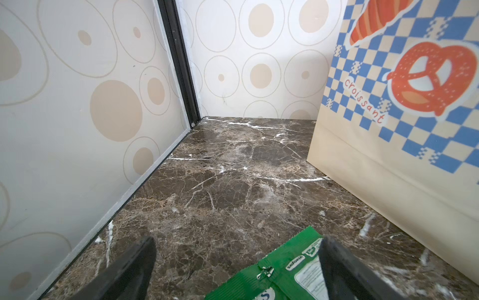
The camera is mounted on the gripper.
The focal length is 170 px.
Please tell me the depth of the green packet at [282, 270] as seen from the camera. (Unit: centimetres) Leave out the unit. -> 15.8
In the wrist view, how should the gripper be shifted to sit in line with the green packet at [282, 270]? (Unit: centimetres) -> right by 4.2 / down by 7.9
